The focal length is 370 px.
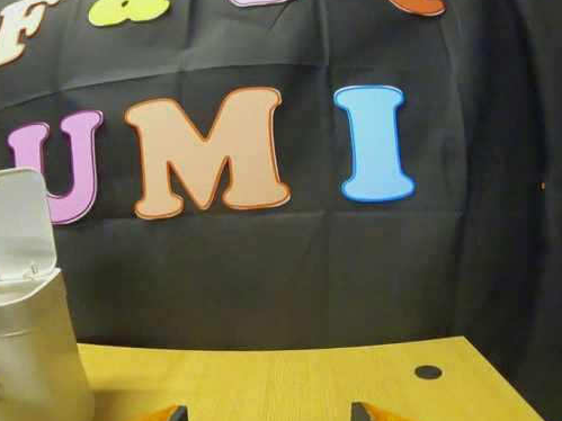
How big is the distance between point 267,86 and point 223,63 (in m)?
0.12

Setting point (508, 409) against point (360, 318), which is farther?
point (360, 318)

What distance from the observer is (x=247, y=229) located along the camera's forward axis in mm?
792

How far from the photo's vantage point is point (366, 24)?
774mm

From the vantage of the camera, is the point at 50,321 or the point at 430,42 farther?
the point at 430,42

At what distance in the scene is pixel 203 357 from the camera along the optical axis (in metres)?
0.73

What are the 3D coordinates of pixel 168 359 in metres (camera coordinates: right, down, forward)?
(-0.245, 0.357, 0.714)

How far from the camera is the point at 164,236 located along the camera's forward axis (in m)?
0.80

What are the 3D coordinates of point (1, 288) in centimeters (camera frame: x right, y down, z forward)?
(-46.3, 12.0, 47.4)

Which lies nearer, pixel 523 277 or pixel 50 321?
pixel 50 321

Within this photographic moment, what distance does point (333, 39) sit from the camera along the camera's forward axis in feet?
2.54

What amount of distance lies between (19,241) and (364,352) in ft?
2.35

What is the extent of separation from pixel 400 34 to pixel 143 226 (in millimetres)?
794

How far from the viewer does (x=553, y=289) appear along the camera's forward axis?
2.338ft

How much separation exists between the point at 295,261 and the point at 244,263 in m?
0.11

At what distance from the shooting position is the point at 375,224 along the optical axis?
77.0 centimetres

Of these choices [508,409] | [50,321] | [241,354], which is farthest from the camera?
[241,354]

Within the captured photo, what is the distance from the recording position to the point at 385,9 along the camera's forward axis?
0.78 metres

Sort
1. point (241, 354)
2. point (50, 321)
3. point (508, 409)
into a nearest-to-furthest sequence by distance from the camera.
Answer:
point (50, 321) < point (508, 409) < point (241, 354)

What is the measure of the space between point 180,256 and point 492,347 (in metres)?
0.81

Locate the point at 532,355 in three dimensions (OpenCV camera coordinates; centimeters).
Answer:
(66.0, 37.9, 72.7)

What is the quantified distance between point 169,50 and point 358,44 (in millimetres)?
433

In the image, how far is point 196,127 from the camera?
2.579ft
